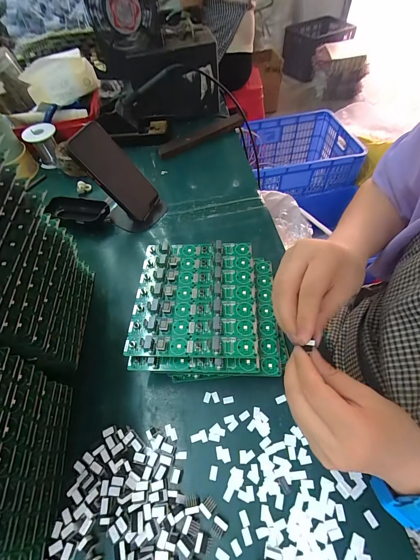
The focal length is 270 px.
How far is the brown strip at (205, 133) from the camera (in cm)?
59.5
